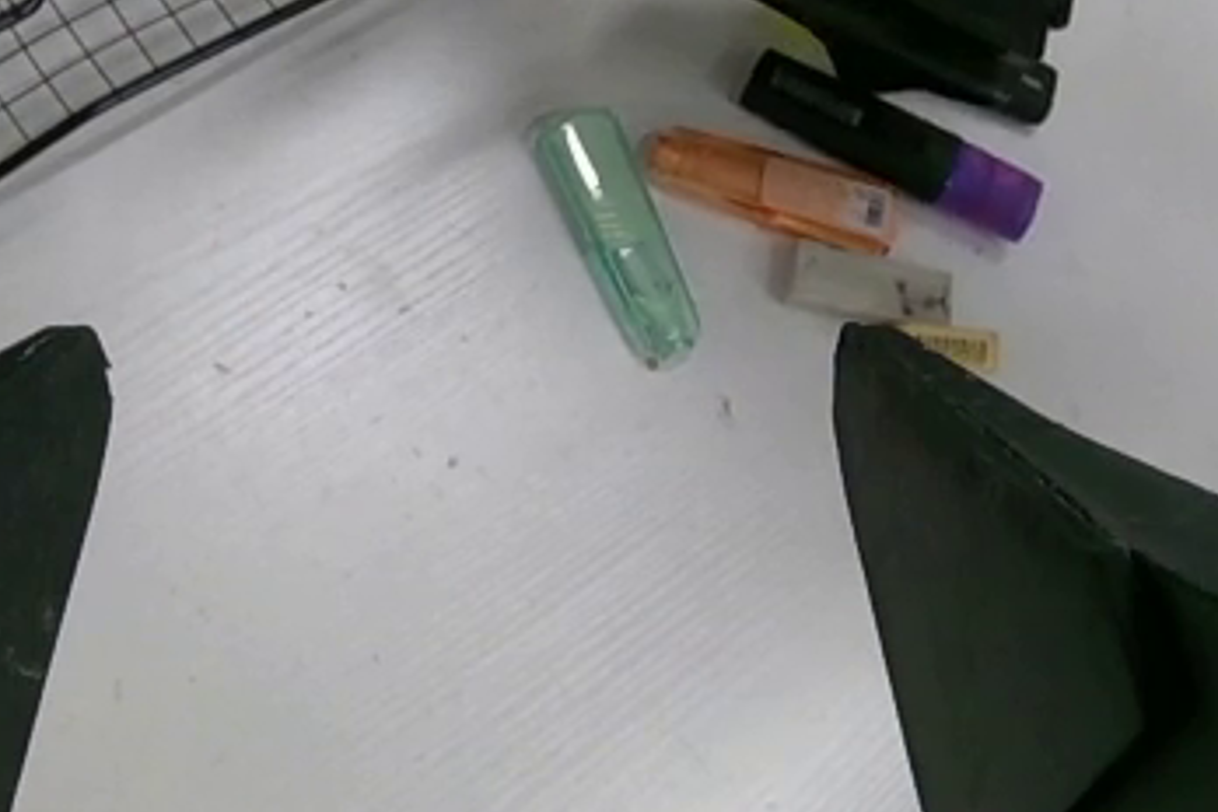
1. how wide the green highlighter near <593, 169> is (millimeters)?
The green highlighter near <593, 169>: about 28 millimeters.
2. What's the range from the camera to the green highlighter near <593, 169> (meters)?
Looks like 0.434 meters.
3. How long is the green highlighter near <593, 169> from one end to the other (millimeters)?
It comes to about 86 millimeters.
